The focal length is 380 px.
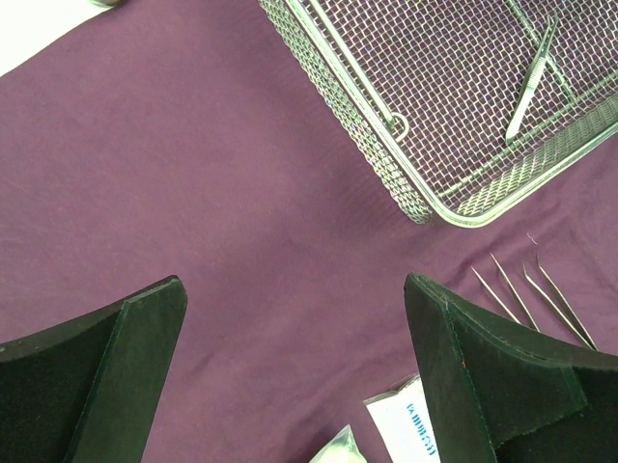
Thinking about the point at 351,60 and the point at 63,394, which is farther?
the point at 351,60

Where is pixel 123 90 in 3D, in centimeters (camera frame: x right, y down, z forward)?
(-13.1, -10.1, 25.9)

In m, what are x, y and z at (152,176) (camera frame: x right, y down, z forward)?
(-0.111, -0.042, 0.260)

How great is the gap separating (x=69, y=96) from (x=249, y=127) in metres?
0.124

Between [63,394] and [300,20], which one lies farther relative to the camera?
[300,20]

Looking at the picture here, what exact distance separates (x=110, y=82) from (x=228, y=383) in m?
0.223

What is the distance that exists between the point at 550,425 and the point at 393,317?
0.695 feet

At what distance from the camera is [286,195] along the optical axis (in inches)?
10.53

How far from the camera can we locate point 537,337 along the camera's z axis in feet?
0.274

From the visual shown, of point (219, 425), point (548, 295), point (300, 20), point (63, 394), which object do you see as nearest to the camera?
point (63, 394)

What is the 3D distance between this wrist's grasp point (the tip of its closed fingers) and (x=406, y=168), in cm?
9.8

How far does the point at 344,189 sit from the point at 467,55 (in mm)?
138

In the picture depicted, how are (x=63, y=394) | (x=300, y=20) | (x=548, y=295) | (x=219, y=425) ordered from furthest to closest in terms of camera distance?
1. (x=548, y=295)
2. (x=219, y=425)
3. (x=300, y=20)
4. (x=63, y=394)

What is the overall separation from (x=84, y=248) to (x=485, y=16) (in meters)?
0.333

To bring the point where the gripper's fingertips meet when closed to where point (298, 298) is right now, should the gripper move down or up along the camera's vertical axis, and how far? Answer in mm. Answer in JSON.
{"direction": "down", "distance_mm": 25}

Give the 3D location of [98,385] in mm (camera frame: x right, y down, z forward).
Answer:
(-50, 35, 88)

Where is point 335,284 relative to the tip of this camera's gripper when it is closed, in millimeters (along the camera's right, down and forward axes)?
(23, 15, 120)

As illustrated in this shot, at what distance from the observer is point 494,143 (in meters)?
0.282

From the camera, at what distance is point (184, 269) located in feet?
0.854

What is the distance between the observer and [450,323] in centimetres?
10.3

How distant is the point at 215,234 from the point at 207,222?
11 mm

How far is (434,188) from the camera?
10.79 inches

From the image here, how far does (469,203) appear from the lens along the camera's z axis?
0.257 metres

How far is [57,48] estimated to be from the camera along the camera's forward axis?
0.839 ft

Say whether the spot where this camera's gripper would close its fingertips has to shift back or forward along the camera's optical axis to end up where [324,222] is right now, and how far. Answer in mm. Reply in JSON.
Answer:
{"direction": "forward", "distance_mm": 120}

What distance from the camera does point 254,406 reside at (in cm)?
26.2

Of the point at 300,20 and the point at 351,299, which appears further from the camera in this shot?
the point at 351,299
